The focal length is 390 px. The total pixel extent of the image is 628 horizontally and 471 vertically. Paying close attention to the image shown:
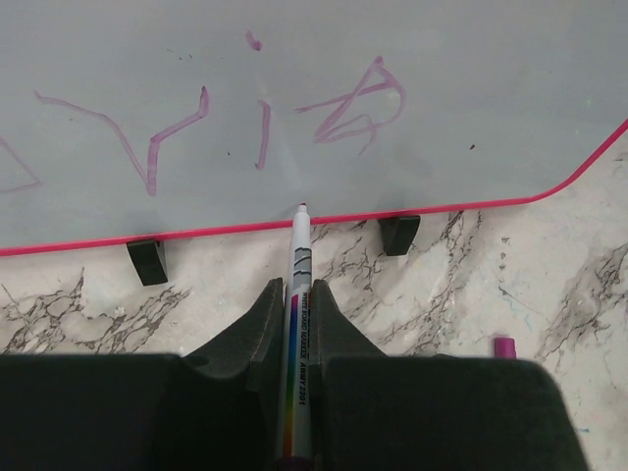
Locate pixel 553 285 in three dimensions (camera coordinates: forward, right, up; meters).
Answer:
(0.261, 0.162, -0.031)

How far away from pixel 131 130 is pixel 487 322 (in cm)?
22.9

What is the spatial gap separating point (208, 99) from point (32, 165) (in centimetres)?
7.3

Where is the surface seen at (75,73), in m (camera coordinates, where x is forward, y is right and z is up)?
(0.116, -0.074, 0.051)

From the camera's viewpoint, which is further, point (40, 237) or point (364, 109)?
point (40, 237)

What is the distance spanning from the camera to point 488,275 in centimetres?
25.4

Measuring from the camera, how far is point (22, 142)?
0.13 meters

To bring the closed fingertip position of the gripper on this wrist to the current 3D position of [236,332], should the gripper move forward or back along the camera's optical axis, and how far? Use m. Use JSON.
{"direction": "back", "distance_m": 0.056}

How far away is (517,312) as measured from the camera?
0.25 metres

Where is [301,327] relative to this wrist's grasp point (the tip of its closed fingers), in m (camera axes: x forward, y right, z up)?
(-0.033, 0.002, -0.007)

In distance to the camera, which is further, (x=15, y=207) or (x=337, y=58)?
(x=15, y=207)

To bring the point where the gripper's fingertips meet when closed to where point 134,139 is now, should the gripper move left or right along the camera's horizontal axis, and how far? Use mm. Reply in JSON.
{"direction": "left", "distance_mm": 61}

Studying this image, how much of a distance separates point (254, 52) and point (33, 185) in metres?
0.10

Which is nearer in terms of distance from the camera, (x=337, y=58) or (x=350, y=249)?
(x=337, y=58)

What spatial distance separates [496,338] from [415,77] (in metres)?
0.18

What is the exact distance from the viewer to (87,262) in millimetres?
211

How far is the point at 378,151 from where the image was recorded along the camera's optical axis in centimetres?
17.5

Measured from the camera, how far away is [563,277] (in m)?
0.26

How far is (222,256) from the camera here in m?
0.23

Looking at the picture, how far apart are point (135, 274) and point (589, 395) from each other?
29.8 cm

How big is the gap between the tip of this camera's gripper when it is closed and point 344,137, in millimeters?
66

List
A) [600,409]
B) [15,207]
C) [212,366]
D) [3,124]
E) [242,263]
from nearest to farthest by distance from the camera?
[212,366], [3,124], [15,207], [242,263], [600,409]

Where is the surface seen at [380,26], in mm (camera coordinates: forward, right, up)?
(123, 20, 69)

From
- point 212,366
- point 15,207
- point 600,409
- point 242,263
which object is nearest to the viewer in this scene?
point 212,366

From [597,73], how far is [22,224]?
257mm

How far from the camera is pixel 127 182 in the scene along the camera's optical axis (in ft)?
0.52

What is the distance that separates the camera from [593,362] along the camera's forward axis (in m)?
0.26
